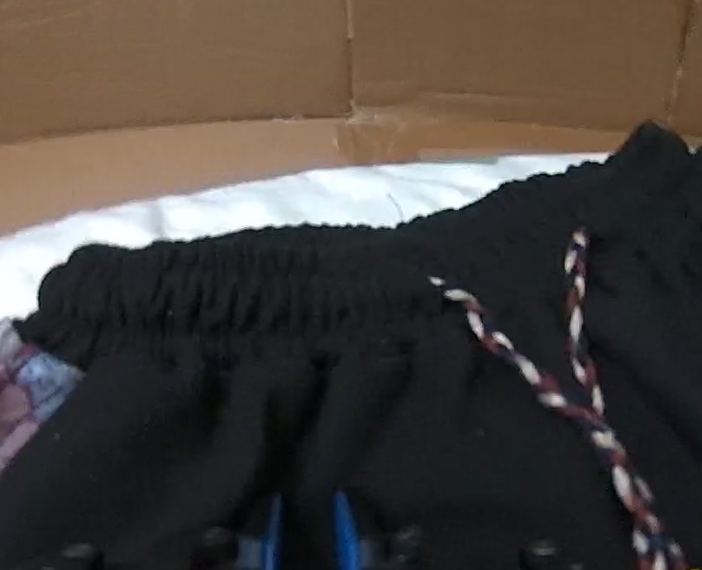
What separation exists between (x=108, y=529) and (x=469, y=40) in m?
0.298

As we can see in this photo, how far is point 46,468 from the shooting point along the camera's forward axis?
13.1cm

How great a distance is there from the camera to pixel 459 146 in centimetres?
32.2

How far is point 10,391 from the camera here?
0.496 feet

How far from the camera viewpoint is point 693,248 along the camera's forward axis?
20.3cm

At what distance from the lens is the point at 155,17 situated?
1.034 ft

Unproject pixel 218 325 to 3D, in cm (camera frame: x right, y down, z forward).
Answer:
(-3.8, 1.1, 17.1)

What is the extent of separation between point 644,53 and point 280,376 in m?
0.307

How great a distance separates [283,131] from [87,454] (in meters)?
0.239

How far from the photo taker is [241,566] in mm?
91

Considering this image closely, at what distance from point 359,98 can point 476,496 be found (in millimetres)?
257

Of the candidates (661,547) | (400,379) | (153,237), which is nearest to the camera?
(661,547)

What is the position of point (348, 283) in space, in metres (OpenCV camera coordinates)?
(-0.001, -0.001, 0.182)

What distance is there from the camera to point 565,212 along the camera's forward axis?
21.1 cm

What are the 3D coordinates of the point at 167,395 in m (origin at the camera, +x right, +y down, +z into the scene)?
(-0.047, 0.028, 0.149)

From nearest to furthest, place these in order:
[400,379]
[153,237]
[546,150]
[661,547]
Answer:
[661,547], [400,379], [153,237], [546,150]

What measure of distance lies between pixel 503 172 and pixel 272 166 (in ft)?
0.380

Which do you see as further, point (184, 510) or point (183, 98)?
point (183, 98)

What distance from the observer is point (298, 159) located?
31.2 centimetres

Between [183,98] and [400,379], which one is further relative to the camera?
[183,98]

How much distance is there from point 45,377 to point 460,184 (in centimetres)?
19.3

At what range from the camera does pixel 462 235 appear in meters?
0.203
